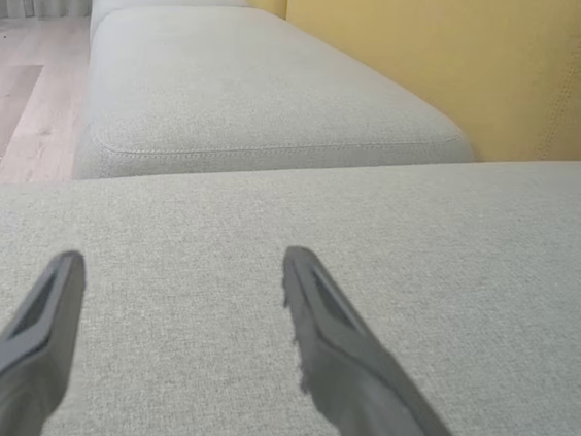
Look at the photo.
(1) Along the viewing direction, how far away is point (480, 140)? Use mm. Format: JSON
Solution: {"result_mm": 819}
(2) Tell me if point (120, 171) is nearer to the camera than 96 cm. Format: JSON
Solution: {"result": true}
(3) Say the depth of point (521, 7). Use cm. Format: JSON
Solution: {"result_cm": 74.1}
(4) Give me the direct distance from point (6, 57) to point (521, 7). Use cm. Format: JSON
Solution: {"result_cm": 228.2}
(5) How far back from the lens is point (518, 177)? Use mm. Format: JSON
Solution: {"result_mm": 535}
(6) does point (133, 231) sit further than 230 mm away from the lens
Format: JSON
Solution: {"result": true}
